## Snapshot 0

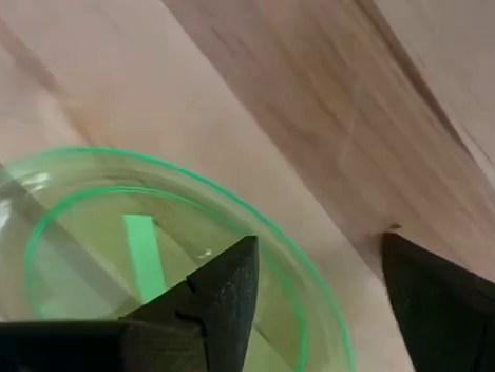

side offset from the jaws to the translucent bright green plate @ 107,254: Left: 0.08 metres.
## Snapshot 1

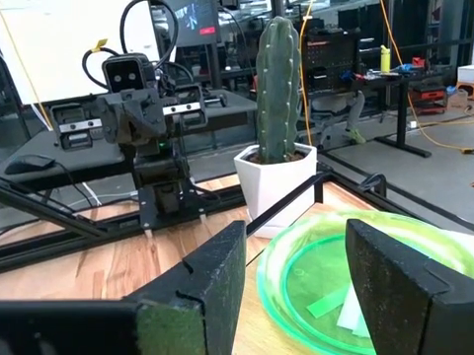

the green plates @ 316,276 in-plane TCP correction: Right: 0.03 metres, down: 0.10 metres.
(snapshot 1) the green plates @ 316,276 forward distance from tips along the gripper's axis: 0.11 metres.
